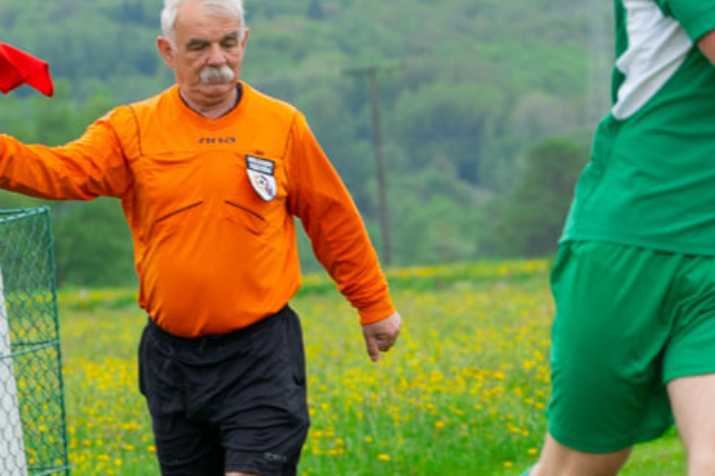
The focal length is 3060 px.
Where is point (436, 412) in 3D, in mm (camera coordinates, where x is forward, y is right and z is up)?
(26141, 677, -1486)

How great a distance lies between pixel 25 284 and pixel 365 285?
6420 mm

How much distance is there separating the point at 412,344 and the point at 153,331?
24877mm

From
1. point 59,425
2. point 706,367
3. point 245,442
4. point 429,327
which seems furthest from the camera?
point 429,327

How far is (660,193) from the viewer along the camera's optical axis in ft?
22.7

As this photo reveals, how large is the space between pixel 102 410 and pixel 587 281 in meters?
20.8

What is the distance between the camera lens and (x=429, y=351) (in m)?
33.1

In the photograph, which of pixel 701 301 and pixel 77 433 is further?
pixel 77 433

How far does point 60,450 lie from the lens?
17.6 m

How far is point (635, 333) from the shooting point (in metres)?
6.94

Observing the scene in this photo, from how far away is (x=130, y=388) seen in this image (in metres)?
29.9

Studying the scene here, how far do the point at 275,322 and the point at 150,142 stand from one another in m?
0.72

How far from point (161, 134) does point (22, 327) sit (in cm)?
663

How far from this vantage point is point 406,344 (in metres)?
35.2

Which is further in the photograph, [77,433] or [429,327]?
[429,327]

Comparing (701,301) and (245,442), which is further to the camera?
(245,442)

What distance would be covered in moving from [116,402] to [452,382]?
3.10 meters

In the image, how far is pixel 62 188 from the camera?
983 centimetres

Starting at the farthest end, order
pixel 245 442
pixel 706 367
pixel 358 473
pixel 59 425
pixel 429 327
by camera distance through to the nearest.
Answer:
pixel 429 327
pixel 358 473
pixel 59 425
pixel 245 442
pixel 706 367

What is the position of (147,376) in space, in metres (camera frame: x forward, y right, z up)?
(10.32, -0.71, -0.47)

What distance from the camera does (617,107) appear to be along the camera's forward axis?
7.15 m

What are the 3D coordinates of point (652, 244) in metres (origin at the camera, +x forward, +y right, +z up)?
(6.90, 0.66, -0.01)

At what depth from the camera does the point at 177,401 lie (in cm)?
1009
